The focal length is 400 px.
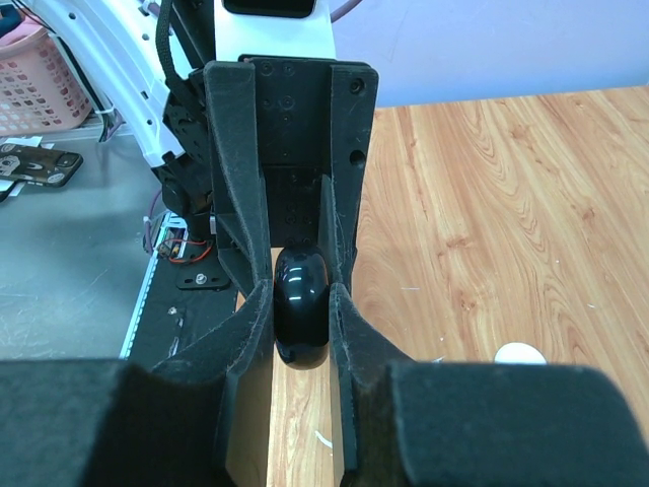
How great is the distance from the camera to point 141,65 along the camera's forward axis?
356 millimetres

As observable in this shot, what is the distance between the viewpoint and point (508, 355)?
0.396 metres

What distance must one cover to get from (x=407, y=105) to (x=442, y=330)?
478mm

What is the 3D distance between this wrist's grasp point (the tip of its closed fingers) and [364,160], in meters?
0.071

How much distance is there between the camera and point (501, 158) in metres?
0.606

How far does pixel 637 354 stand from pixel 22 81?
0.961 m

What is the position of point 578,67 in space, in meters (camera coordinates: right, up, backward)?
(0.458, 0.309, -0.695)

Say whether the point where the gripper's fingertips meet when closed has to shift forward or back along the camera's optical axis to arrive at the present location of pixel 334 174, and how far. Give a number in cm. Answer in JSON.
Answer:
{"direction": "forward", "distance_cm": 2.9}

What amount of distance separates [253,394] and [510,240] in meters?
0.499

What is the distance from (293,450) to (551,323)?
0.306 metres

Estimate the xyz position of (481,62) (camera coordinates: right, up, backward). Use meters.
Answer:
(0.281, 0.314, -0.688)

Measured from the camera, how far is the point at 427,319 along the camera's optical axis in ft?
1.472

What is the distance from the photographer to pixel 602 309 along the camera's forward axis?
436 mm

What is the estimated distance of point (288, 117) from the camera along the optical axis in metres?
0.191

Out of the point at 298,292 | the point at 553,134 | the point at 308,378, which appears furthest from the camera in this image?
the point at 553,134

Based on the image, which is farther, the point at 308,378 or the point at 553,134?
the point at 553,134

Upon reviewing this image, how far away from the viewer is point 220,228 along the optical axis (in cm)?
22.2

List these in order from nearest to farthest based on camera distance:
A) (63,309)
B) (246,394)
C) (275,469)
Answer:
1. (246,394)
2. (275,469)
3. (63,309)

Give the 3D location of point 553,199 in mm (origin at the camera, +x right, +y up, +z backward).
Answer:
(323, 58, -546)

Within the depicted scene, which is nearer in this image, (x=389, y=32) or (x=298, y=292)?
(x=298, y=292)

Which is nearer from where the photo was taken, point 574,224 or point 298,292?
point 298,292

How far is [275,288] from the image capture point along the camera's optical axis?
0.457 feet

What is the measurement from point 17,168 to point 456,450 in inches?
32.84

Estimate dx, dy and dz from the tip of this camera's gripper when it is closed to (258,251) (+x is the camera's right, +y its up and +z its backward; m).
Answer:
(-0.020, 0.015, -0.016)

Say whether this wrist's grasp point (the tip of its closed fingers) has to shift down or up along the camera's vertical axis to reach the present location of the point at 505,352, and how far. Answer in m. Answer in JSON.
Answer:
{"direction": "down", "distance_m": 0.094}

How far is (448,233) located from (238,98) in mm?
412

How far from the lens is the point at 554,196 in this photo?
54.9 cm
